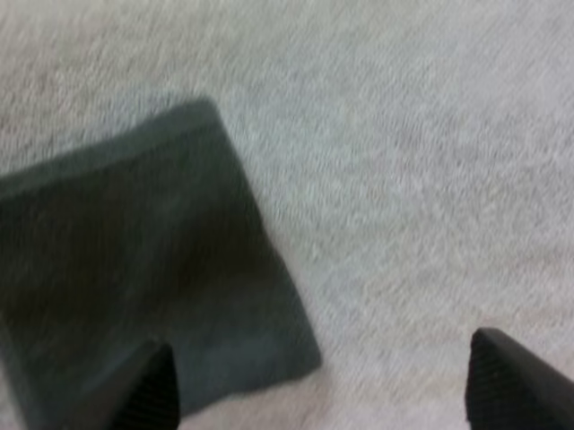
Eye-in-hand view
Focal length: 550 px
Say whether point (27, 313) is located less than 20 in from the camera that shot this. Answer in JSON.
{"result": true}

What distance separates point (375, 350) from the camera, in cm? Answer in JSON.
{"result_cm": 29.5}

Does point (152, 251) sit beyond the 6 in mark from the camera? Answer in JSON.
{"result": true}

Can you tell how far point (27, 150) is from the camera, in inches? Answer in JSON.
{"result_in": 11.2}

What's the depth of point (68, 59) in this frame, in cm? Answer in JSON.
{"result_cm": 28.6}

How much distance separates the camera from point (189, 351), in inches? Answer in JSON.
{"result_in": 10.8}

